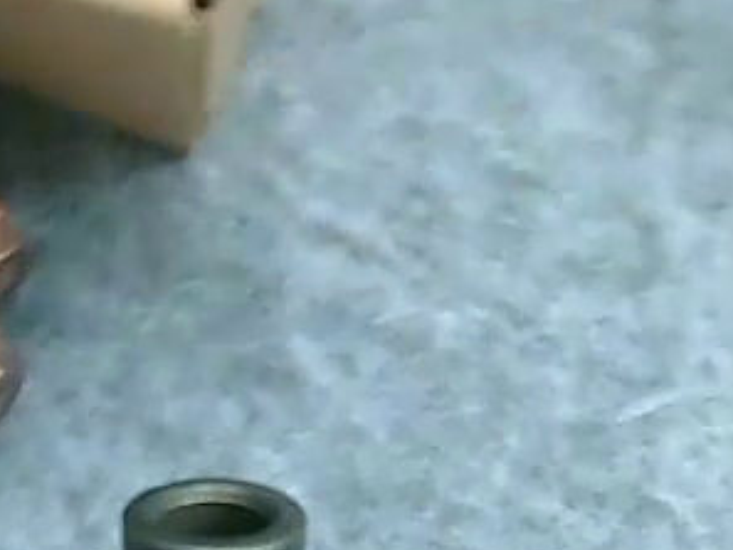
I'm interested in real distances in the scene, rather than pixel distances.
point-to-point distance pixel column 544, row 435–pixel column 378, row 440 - 0.03 metres
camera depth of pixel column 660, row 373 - 0.19 metres
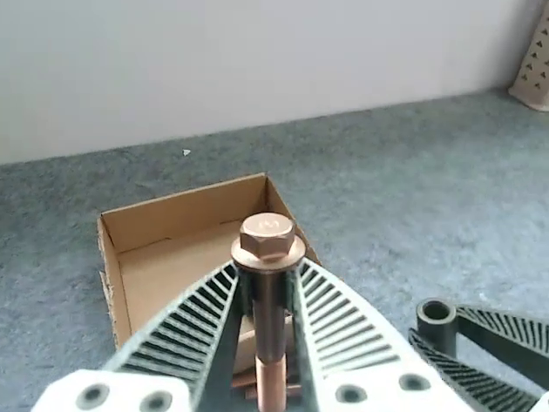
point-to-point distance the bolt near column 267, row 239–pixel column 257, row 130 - 0.42 metres
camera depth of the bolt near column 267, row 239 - 0.11 metres
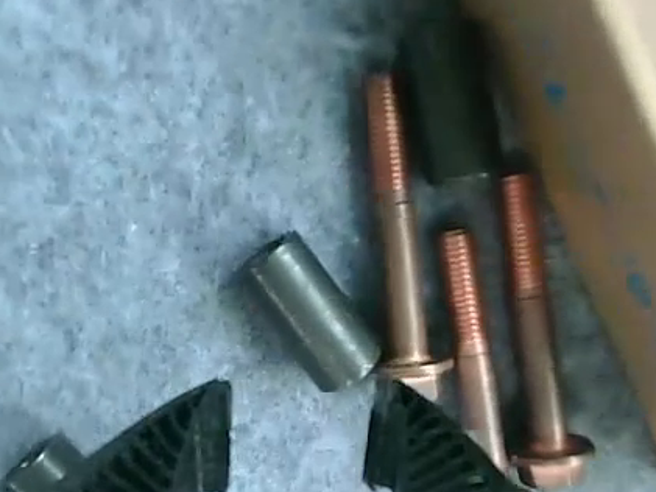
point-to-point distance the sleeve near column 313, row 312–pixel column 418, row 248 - 0.03 metres
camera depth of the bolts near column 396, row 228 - 0.16 metres
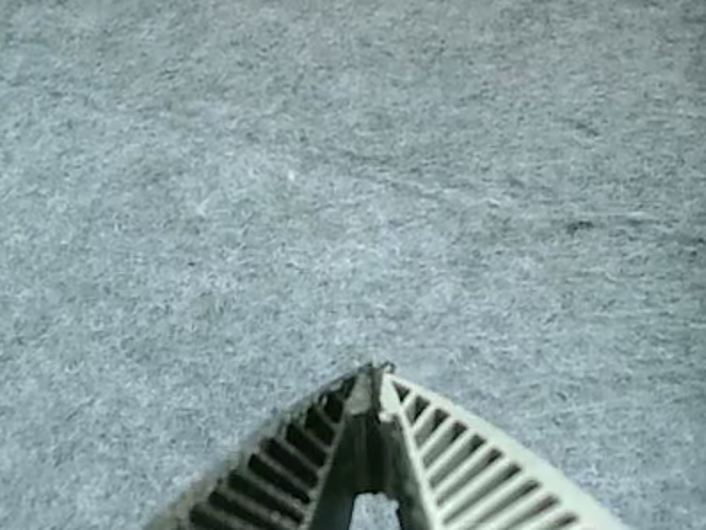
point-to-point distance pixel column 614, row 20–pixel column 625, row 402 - 0.13 metres
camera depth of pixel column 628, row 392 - 0.19 metres
